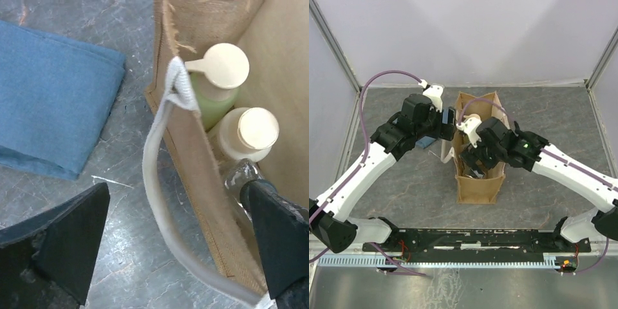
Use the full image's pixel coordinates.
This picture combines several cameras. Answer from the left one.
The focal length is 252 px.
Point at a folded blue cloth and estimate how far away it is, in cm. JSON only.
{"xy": [36, 96], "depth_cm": 37.5}
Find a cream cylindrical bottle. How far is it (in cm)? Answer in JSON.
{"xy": [250, 132], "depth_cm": 26.8}
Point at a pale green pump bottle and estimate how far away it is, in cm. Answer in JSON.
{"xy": [215, 96], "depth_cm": 27.0}
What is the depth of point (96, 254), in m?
0.126
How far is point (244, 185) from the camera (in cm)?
24.6
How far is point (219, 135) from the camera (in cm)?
30.1
